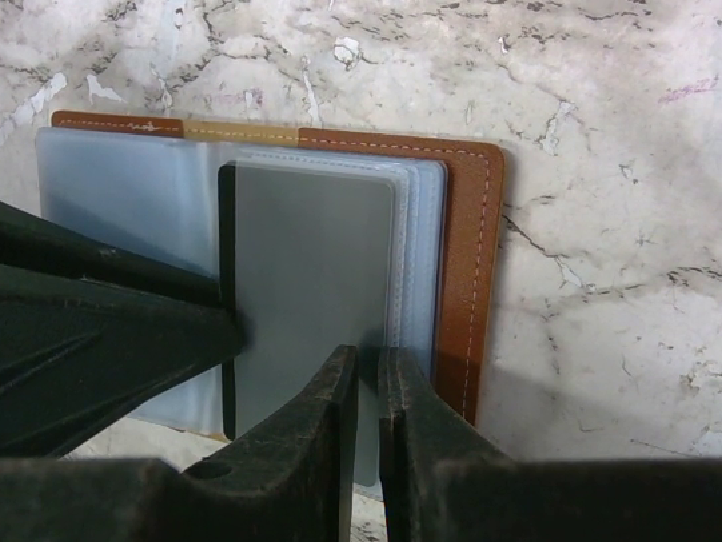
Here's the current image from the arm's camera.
<question>Which is at a greater distance from the camera, pixel (679, 391) or pixel (291, 208)?</question>
<answer>Pixel (291, 208).</answer>
<question>What depth does the camera see pixel (191, 337) at?</question>
<answer>Approx. 0.161 meters.</answer>
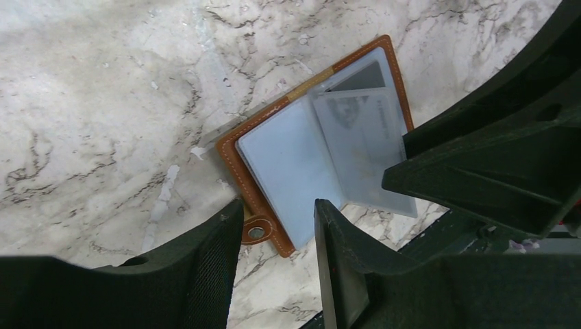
<question>Which is at a greater distance from the camera, pixel (403, 243) or pixel (15, 185)?</question>
<answer>Pixel (403, 243).</answer>
<question>What depth does the camera see pixel (566, 129) at?</question>
<answer>Approx. 0.127 meters.</answer>
